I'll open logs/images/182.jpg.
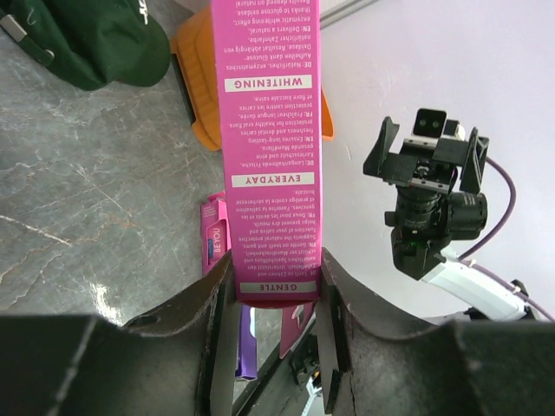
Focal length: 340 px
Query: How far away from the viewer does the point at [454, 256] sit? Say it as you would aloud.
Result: Fifty-four centimetres
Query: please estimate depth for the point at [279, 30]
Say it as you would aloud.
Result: Ten centimetres
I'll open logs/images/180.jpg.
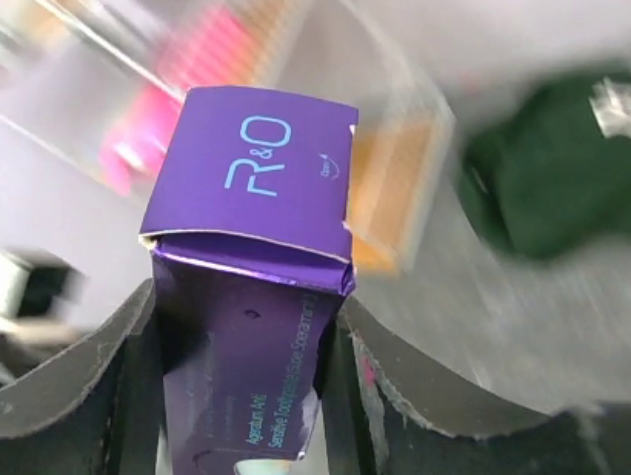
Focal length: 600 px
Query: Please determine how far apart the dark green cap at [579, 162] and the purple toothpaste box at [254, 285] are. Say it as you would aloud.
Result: Forty-four centimetres
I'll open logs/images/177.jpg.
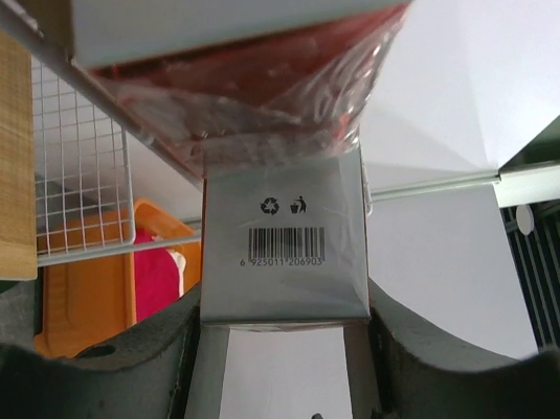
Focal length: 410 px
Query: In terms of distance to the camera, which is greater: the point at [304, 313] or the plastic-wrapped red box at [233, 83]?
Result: The point at [304, 313]
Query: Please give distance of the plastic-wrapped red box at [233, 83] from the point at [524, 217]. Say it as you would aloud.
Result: Three hundred thirty centimetres
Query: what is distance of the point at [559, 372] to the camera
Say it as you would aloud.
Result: Three centimetres
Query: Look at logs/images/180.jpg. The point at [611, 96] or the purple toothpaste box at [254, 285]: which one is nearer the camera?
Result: The purple toothpaste box at [254, 285]
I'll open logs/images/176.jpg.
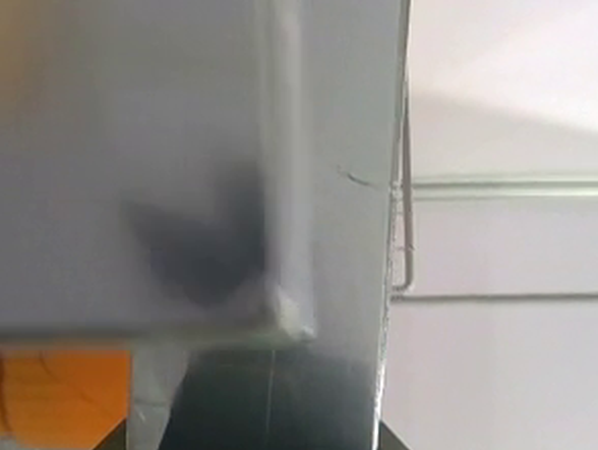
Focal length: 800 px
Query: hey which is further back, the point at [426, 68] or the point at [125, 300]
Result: The point at [426, 68]
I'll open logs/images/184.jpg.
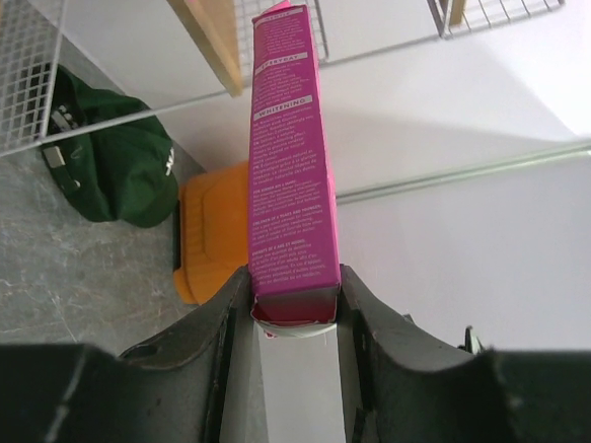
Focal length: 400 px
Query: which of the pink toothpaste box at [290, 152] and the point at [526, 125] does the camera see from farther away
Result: The point at [526, 125]
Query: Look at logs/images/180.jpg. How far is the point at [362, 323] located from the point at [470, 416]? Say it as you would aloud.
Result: Four centimetres
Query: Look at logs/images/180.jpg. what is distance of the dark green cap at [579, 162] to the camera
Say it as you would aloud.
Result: Forty-nine centimetres
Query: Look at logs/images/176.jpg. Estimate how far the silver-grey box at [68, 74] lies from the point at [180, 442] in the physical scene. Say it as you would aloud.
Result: Six centimetres
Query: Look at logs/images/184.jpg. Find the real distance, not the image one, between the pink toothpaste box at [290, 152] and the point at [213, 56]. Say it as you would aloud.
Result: Thirteen centimetres
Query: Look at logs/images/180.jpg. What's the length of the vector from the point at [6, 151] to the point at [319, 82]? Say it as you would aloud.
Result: Forty-two centimetres
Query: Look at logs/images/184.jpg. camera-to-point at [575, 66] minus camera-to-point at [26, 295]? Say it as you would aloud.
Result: Thirty-four centimetres
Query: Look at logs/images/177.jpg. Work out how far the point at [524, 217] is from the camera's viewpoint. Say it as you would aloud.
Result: Two hundred eighty-seven centimetres
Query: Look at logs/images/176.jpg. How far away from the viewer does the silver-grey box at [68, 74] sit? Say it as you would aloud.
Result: Six centimetres
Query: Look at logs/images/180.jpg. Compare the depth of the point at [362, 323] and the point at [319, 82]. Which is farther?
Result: The point at [319, 82]
